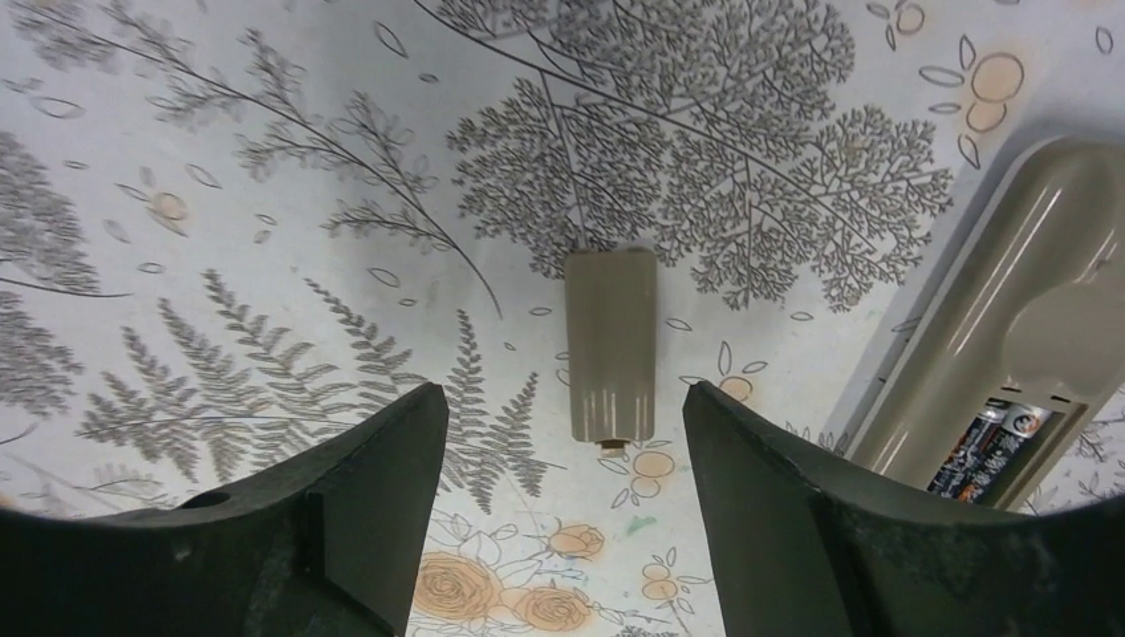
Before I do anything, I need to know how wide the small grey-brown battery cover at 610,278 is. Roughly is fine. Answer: 2 centimeters
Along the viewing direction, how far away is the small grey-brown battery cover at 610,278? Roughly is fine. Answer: 15 centimeters
